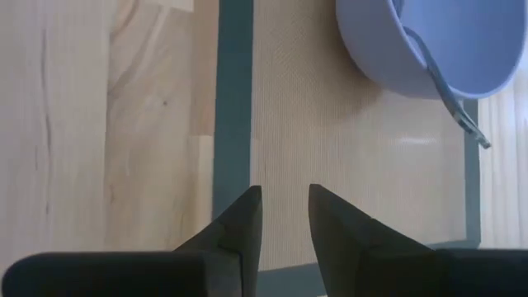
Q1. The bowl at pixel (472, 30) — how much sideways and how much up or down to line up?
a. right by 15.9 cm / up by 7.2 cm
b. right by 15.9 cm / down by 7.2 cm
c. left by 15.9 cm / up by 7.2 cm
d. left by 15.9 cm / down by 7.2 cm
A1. a

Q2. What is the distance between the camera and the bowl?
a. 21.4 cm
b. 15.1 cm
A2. a

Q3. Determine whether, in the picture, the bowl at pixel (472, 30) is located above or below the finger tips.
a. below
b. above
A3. b

